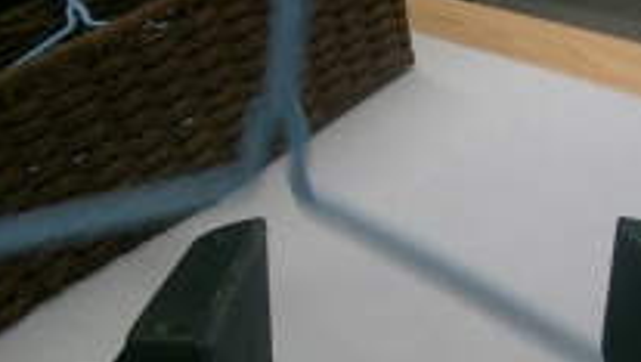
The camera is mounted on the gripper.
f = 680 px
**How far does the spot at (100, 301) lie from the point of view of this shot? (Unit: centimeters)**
36.2

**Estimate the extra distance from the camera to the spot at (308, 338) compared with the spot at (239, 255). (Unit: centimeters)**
22.5

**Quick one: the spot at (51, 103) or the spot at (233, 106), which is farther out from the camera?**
spot at (233, 106)

